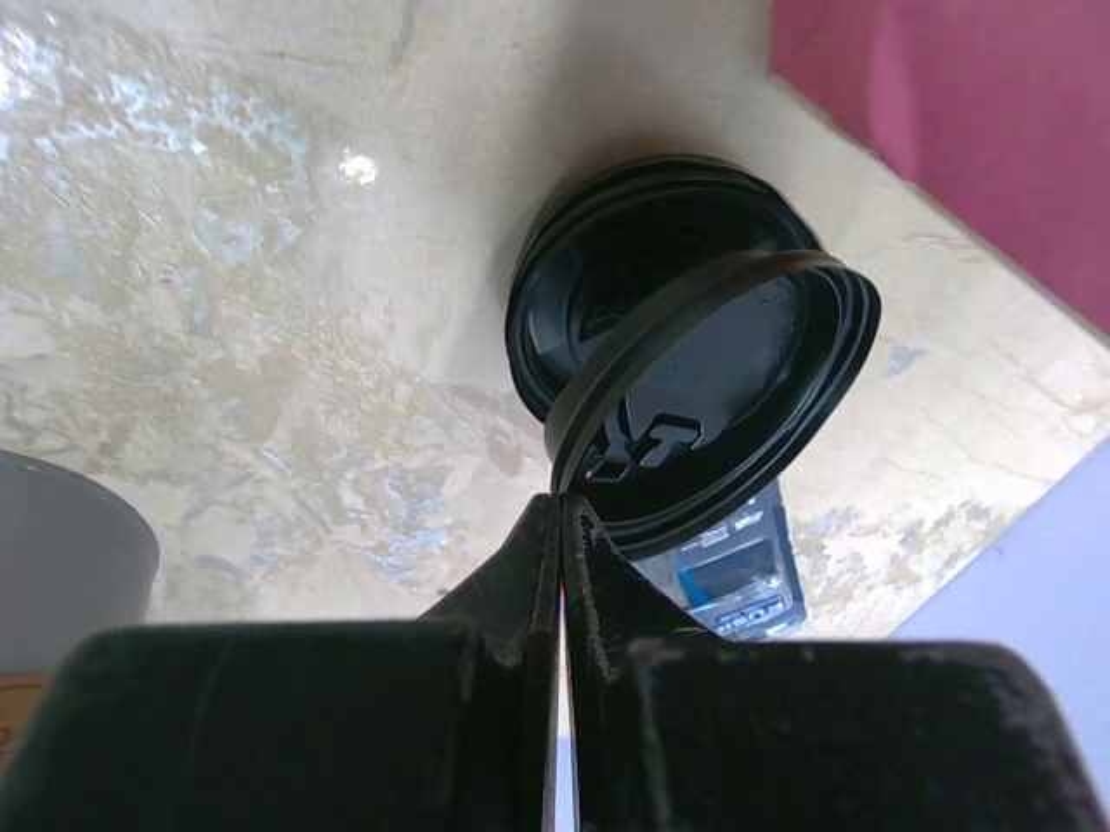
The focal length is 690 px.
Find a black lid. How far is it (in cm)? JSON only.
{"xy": [646, 273], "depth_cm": 18.9}
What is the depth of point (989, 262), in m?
0.250
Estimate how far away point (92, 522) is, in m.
0.212
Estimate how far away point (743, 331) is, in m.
0.162
